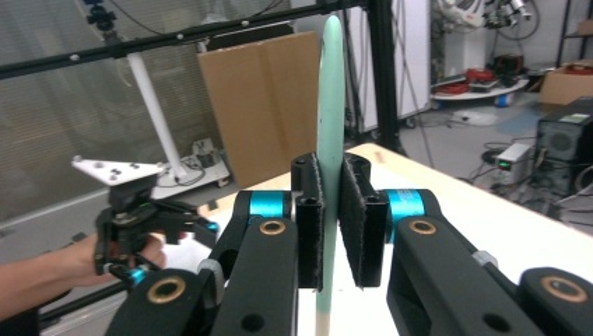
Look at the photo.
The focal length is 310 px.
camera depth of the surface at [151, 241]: 0.361 m
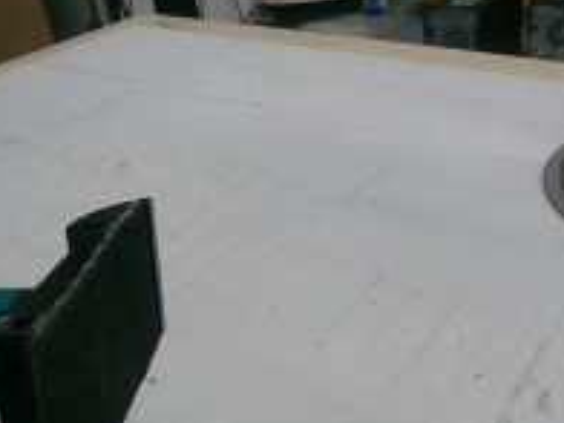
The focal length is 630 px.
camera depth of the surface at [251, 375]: 0.250 m
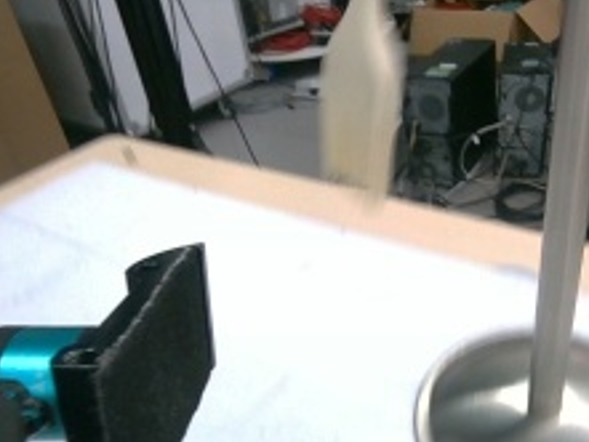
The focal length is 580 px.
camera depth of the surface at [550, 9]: 2.423 m
